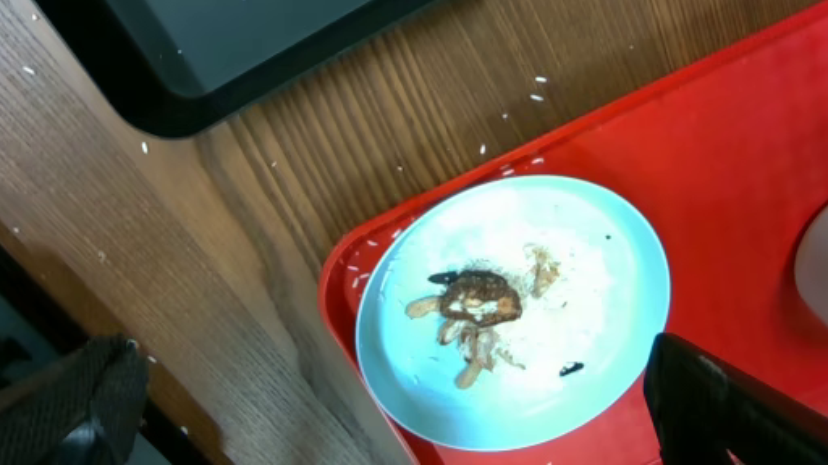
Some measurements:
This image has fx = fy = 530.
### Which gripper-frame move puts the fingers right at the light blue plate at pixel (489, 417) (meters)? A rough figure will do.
right 0.06 m; down 0.21 m; forward 0.16 m

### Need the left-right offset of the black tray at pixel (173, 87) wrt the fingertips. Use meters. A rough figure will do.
left 0.11 m

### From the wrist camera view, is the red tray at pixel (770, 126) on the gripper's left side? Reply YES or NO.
NO

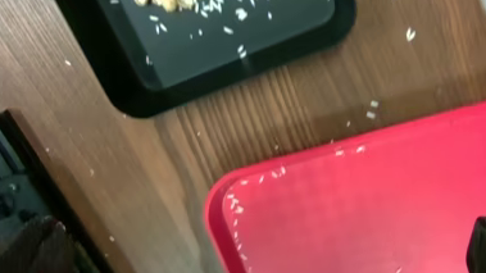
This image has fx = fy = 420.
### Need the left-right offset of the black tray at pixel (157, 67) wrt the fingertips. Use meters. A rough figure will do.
left 0.09 m

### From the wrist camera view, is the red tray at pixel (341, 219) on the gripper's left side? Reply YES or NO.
NO

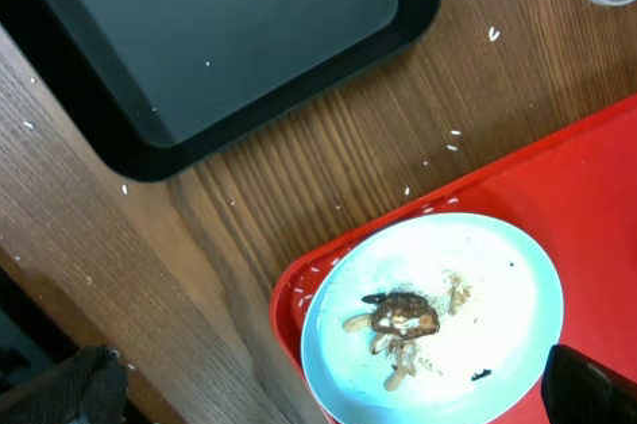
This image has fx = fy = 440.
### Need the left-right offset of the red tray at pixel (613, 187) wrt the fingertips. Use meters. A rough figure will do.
right 0.19 m

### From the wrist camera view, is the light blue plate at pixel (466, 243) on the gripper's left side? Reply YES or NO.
NO

